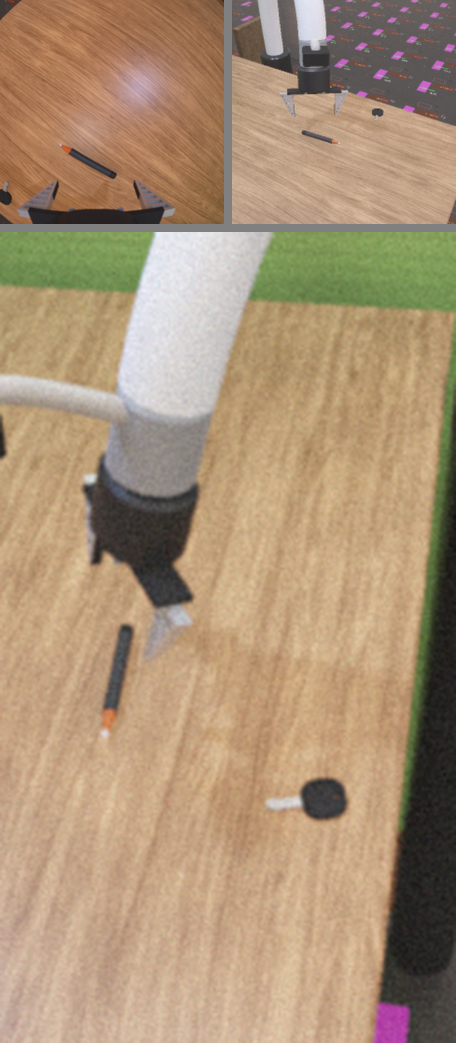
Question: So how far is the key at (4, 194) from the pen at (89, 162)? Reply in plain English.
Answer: Close to 153 mm.

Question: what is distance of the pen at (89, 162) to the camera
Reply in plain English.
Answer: I'd estimate 194 mm.

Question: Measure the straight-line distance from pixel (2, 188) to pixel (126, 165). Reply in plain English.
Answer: About 203 mm.

